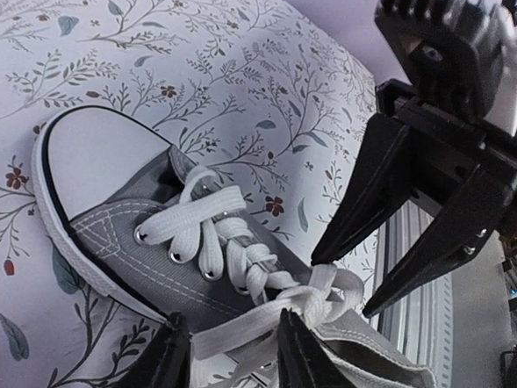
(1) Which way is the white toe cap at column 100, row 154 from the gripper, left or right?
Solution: left
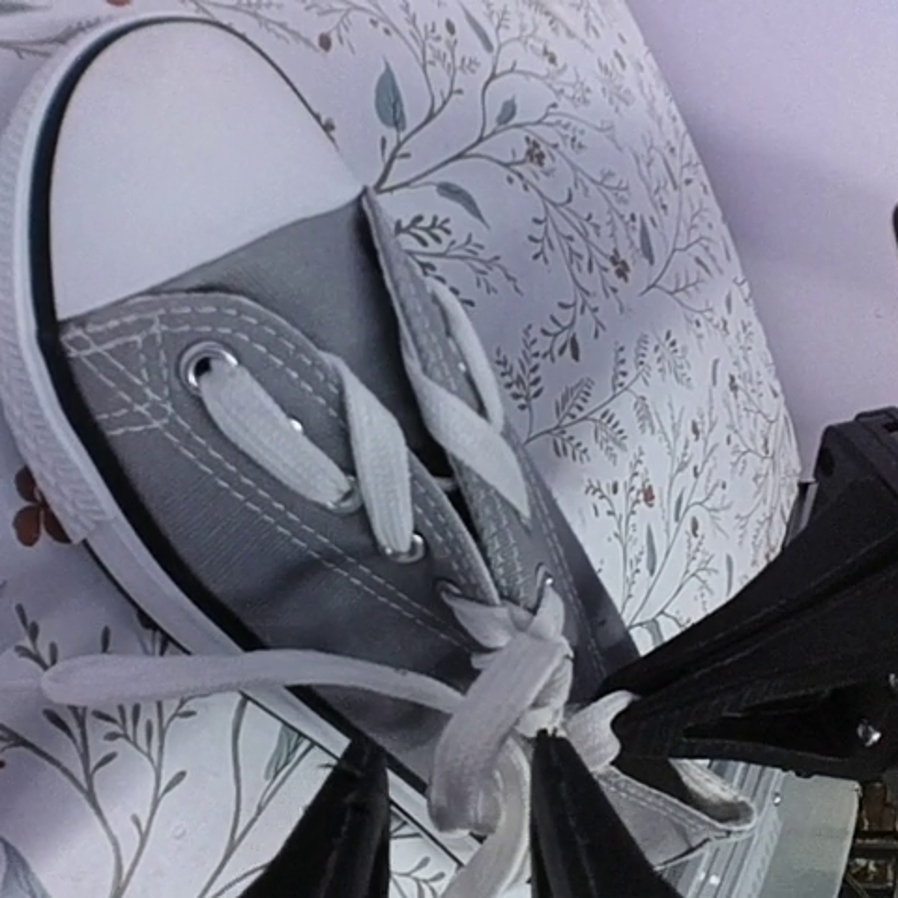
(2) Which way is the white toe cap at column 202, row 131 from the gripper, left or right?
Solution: left
